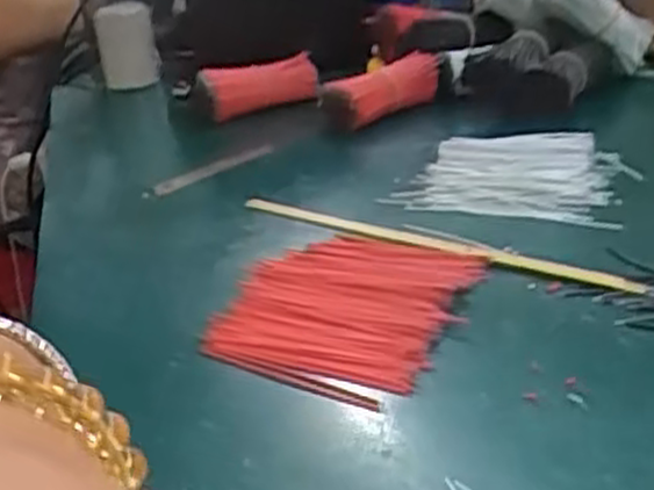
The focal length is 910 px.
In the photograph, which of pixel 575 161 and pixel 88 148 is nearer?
pixel 575 161

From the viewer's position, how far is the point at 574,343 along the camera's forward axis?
1.039ft

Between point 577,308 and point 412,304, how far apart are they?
0.06m

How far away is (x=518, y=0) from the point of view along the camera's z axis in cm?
51.0

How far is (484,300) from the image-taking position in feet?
1.16

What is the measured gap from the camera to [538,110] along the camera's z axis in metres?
0.50

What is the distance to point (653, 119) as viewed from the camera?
53.5 cm

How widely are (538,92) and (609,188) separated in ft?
0.30

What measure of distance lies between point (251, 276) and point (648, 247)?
0.16 metres

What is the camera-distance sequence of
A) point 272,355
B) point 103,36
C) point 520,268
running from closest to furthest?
point 272,355, point 520,268, point 103,36

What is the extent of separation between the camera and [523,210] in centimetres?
41.8

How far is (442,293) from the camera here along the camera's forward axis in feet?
1.15

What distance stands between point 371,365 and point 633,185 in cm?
18.2

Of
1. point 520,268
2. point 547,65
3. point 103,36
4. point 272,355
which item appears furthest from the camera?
point 103,36

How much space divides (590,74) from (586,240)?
153mm

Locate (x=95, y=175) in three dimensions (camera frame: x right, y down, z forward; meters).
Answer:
(-0.258, -0.077, 1.012)

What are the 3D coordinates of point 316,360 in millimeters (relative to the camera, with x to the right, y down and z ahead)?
(-4, 42, 328)

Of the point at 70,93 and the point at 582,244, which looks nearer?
the point at 582,244

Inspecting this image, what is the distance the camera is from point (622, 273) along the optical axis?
35.7cm

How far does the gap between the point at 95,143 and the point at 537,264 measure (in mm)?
713

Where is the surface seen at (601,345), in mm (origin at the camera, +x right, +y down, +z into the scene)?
(94, 35, 316)

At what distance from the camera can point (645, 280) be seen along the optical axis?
13.76 inches

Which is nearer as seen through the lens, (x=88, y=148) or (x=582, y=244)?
(x=582, y=244)
